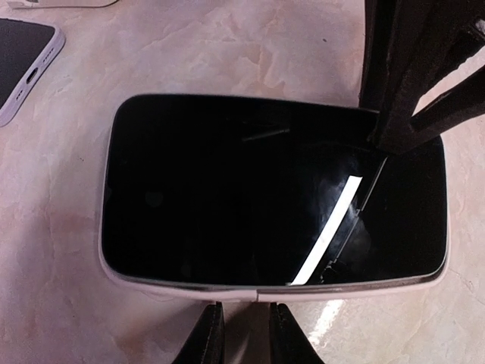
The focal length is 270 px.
* **wrist-cam gripper alignment to the phone @ column 29, row 45:** 14 cm to the left / 12 cm up.
* **the phone @ column 29, row 45 depth:** 12 cm.
